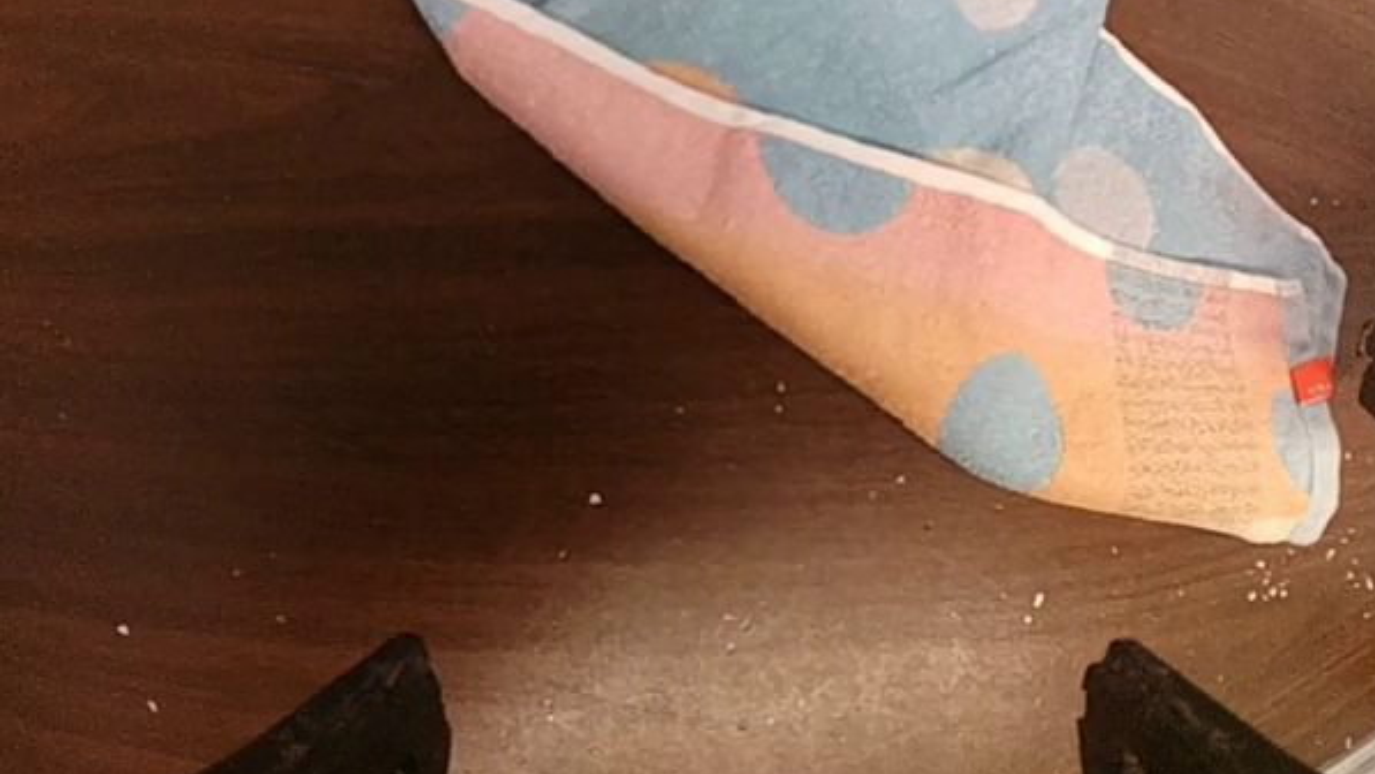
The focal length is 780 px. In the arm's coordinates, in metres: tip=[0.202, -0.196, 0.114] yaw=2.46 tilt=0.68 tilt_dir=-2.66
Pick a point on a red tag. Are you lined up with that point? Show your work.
Red tag: pixel (1313, 378)
Spot straight below the gripper: (640, 571)
Gap right in the picture ≈ 0.245 m
Gap up in the picture ≈ 0.050 m
Picture right, in the arm's axes = (cos(yaw), sin(yaw)) = (cos(2.46), sin(2.46)) = (-0.777, 0.630)
Picture up, in the arm's axes = (-sin(yaw), cos(yaw)) = (-0.630, -0.777)
Move = gap right × picture right + gap up × picture up = 0.245 × (-0.777, 0.630) + 0.050 × (-0.630, -0.777) = (-0.222, 0.115) m
New position = tip + move = (0.202, -0.196) + (-0.222, 0.115) = (-0.020, -0.081) m
Length of the move = √((-0.222)² + 0.115²) = 0.250 m
Lined up (within 0.02 m)? 0.250 ≥ 0.02, so no
